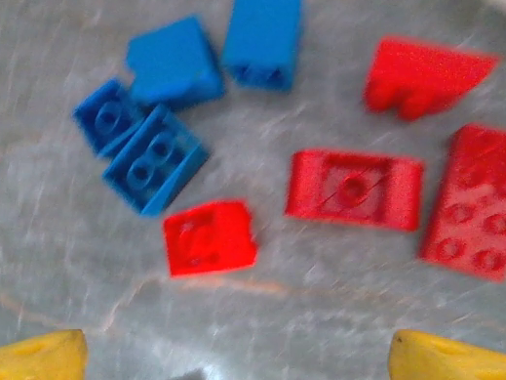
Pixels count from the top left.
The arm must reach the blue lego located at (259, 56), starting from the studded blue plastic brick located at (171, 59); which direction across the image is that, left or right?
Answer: right
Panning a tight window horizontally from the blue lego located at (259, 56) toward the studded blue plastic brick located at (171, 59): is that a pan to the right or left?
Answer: left
